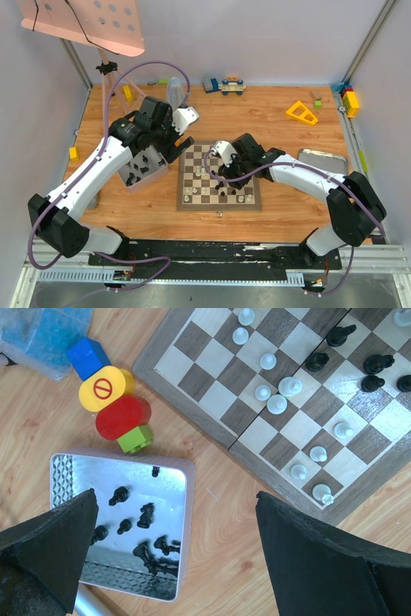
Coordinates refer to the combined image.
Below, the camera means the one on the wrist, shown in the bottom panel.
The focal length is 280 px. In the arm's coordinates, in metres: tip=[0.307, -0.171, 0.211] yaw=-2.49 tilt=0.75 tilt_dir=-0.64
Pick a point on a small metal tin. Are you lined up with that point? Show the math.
Small metal tin: at (70, 475)
Where the gripper would land, going straight down: (217, 451)
Error right in the image ≈ -0.200 m
Error up in the image ≈ -0.041 m
Image right, in the arm's axes = (cos(yaw), sin(yaw)) = (cos(-2.49), sin(-2.49)) = (-0.795, -0.606)
Image up, in the arm's axes = (-sin(yaw), cos(yaw)) = (0.606, -0.795)
Move = error right × image right + error up × image up = -0.200 × (-0.795, -0.606) + (-0.041) × (0.606, -0.795) = (0.134, 0.154) m
New position = tip + move = (0.307, -0.171) + (0.134, 0.154) = (0.441, -0.017) m
Length of the move = √(0.134² + 0.154²) = 0.204 m
Lined up (within 0.02 m)? 0.204 ≥ 0.02, so no
